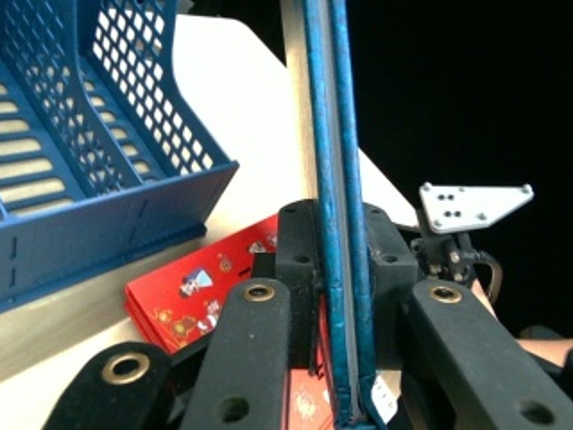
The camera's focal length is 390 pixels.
(1) Assess if point (271, 224) is at a larger distance from the camera than point (527, 294). Return a boolean.
Solution: false
(2) How big is the depth gap between point (545, 86) and point (11, 197)?
Solution: 26.6 in
(3) Let me know the depth of point (101, 54).
Solution: 16.6 in
(4) From the camera's point of view, is point (572, 280) or point (183, 60) farther away?
Solution: point (572, 280)
